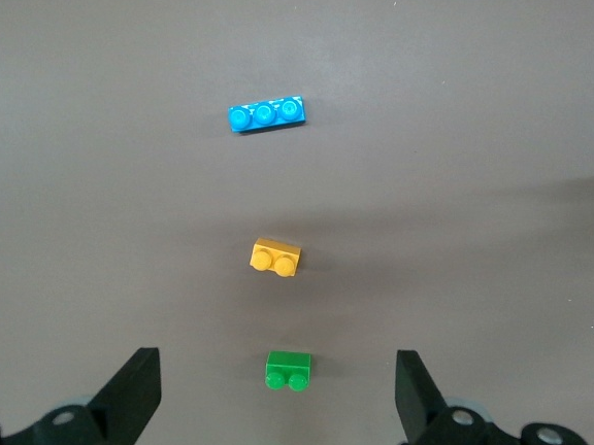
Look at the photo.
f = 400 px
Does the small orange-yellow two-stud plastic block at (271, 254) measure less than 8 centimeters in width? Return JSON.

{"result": true}

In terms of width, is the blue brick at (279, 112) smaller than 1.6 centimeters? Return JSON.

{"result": false}

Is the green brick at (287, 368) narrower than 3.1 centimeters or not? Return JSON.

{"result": false}

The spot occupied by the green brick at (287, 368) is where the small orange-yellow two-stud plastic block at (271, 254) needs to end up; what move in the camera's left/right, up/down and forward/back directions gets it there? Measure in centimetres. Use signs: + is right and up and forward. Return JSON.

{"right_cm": 1.9, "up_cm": -16.6, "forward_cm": 3.6}

